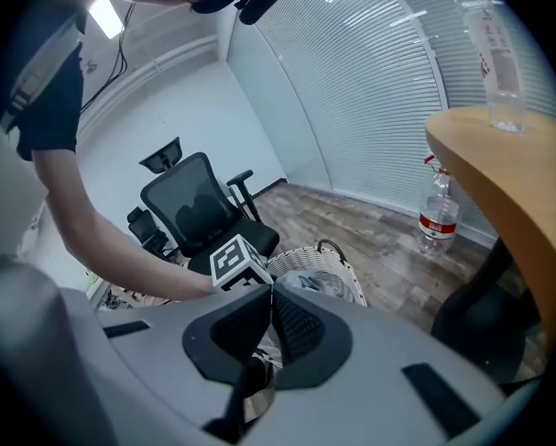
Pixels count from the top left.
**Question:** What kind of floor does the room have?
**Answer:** The room has a grey-brown wood-look plank floor.

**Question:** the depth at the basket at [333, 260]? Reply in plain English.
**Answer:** The estimated depth of the basket at [333, 260] from the camera is 0.46 meters.

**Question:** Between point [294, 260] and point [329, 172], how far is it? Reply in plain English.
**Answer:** As the crow flies, point [329, 172] to point [294, 260] is 1.19 meters.

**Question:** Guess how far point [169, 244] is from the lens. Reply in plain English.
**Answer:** Point [169, 244] lies at roughly 2.15 meters from the camera.

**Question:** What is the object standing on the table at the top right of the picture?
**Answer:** A clear plastic bottle.

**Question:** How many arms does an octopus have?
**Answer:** Eight.

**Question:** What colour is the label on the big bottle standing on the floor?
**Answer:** The label is red.

